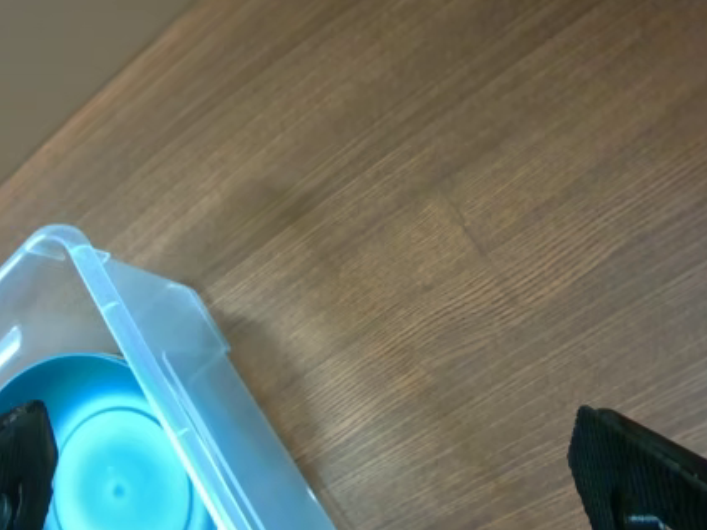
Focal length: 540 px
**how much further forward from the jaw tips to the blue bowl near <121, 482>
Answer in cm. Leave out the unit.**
20

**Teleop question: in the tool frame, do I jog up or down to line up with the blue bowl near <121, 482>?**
down

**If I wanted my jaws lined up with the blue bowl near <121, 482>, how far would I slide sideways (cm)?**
left: 15

